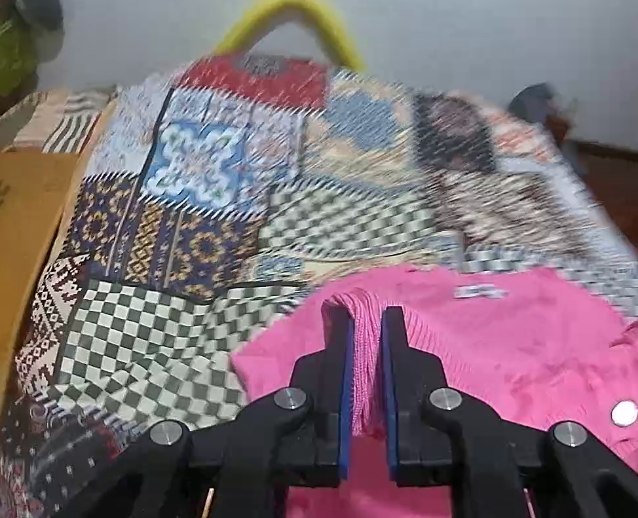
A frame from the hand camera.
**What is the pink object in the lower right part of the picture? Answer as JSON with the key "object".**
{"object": "garment"}

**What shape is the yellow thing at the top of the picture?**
a curved arch

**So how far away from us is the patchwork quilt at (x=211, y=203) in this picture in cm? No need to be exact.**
About 51 cm.

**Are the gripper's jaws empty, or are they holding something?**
They are holding a fold of pink fabric.

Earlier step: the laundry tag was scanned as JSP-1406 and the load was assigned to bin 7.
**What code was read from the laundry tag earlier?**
The laundry tag was scanned as JSP-1406.

